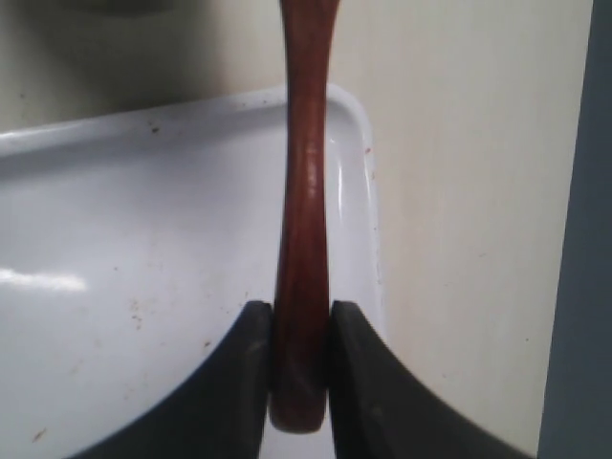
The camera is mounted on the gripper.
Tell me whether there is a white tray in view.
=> Yes, there is a white tray in view.
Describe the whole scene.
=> A long, dark reddish-brown object runs from the top of the photo down to between the black gripper fingers at the bottom. Behind it is a white tray with a rounded corner and small brownish specks, resting on a beige surface. A dark grey area runs along the right side.
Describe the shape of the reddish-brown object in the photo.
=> It is long and narrow, with a rounded lower end.
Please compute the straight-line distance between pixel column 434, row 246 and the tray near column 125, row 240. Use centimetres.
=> 17.8
